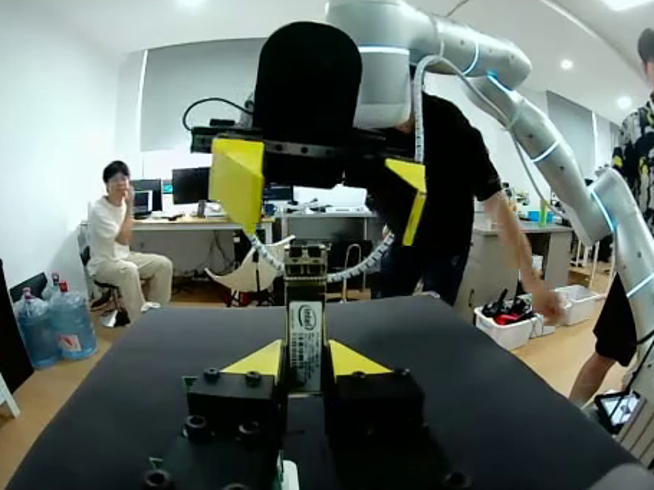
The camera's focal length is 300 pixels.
<question>What is the distance between the camera and the module at (305, 322)? No need to be exact.</question>
<answer>0.1 meters</answer>
<question>Taking 5.4 meters as the threshold, is point (203, 48) beyond it from the camera?</question>
<answer>No</answer>
<question>How far into the scene is point (312, 306), counting from the camera? No need to be exact.</question>
<answer>0.1 meters</answer>
